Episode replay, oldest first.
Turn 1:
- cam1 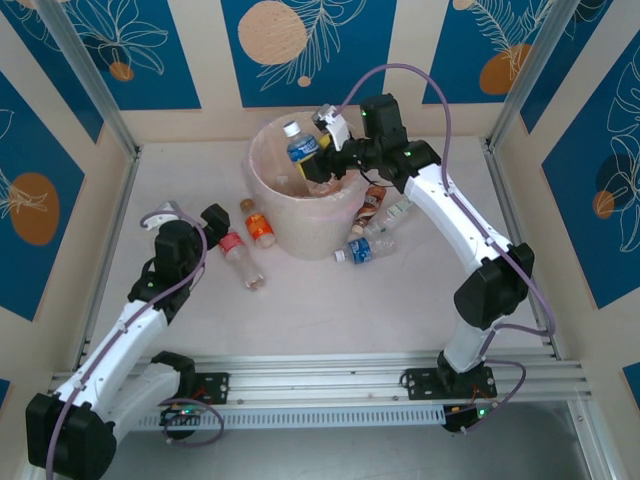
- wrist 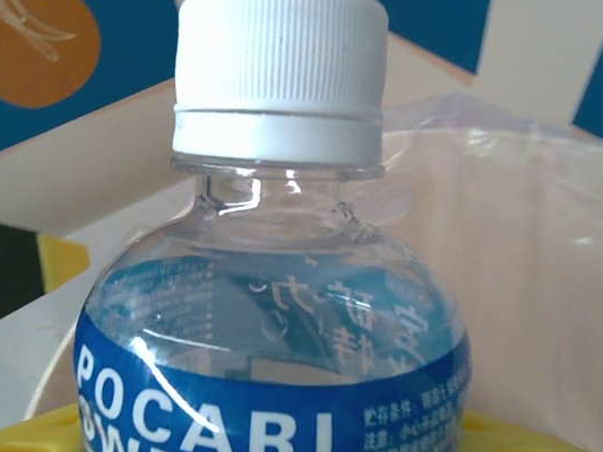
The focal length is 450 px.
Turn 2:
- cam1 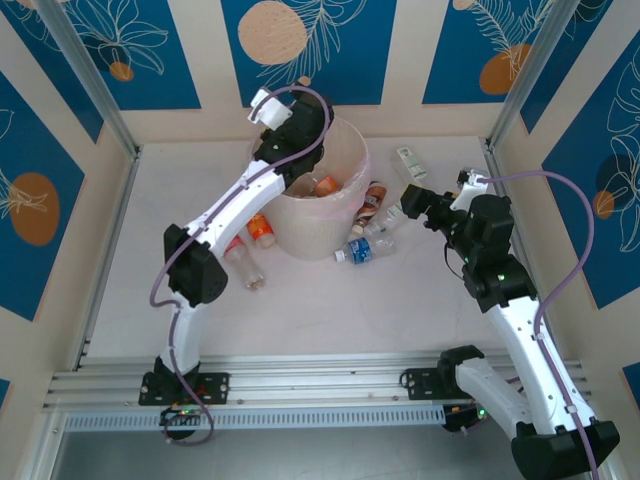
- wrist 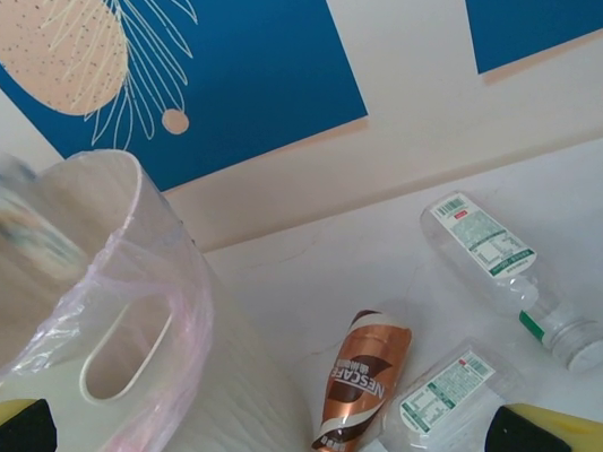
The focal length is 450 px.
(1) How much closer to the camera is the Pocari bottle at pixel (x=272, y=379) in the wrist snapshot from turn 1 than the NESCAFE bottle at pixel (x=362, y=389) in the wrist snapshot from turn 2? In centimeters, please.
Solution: 32.8cm
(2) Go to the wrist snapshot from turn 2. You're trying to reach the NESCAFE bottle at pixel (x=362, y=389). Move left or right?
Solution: right
